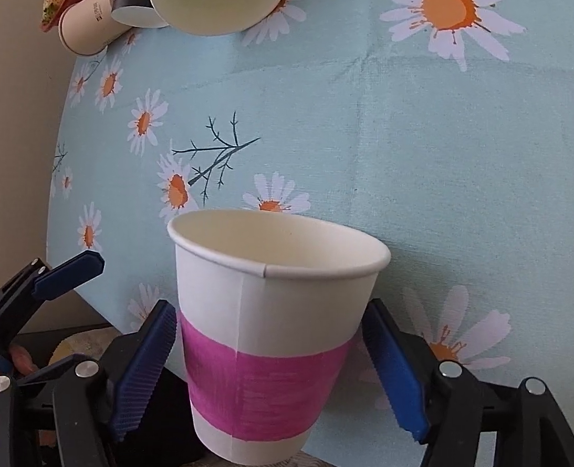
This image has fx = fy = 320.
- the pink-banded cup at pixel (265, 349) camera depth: 8.2 centimetres.
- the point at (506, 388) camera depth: 7.1 centimetres.
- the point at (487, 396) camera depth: 6.9 centimetres.
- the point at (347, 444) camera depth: 13.0 centimetres.
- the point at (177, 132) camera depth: 19.7 centimetres.
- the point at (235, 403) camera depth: 9.0 centimetres.
